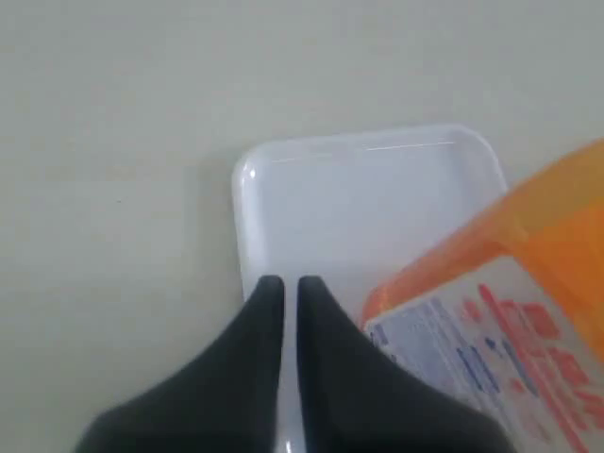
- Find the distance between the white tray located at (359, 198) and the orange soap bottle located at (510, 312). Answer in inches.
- 8 inches.
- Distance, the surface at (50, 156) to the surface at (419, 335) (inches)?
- 11 inches.
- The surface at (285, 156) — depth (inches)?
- 14 inches.
